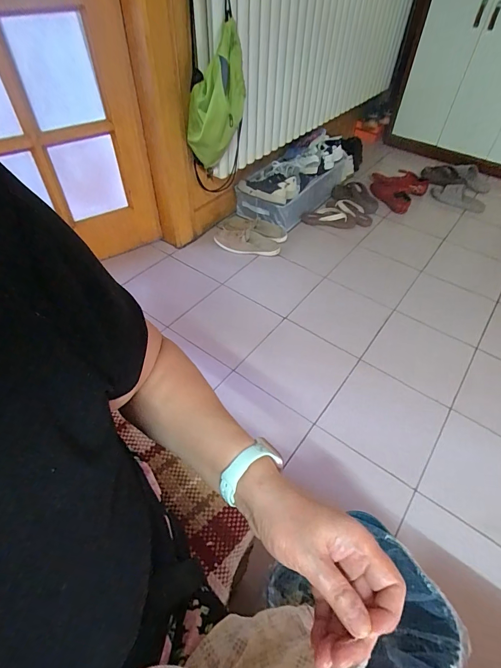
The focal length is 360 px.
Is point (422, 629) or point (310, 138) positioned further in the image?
point (310, 138)

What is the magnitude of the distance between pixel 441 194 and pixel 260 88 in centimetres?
122.3

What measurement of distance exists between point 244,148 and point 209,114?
30.7cm

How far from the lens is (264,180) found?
1.559m

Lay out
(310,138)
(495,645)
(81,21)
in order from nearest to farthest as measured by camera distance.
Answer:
(495,645) < (81,21) < (310,138)

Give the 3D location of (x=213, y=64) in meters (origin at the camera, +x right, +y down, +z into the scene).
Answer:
(-0.109, -0.801, 1.056)

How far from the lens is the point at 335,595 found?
25.7cm

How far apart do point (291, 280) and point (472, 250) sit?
0.907 metres

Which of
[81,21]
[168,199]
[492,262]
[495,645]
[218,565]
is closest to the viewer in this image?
[218,565]

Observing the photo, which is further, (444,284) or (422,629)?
(444,284)

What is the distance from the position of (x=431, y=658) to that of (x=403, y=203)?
1770 millimetres

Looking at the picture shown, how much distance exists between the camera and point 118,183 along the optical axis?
126.9 centimetres

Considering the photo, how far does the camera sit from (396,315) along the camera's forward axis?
1.328m

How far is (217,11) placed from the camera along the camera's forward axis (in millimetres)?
1004

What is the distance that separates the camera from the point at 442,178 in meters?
2.093

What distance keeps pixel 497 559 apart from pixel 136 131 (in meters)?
1.587

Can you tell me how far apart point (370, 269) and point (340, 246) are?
19.4 cm

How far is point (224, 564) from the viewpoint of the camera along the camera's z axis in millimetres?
517

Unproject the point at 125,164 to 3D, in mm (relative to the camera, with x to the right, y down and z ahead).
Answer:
(-447, -603, 1267)

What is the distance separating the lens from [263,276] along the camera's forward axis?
4.738 feet

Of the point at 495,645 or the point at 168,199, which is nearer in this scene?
the point at 495,645

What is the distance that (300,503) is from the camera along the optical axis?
0.974 ft

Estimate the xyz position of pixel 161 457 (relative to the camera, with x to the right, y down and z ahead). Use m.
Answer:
(-0.147, 0.203, 0.585)
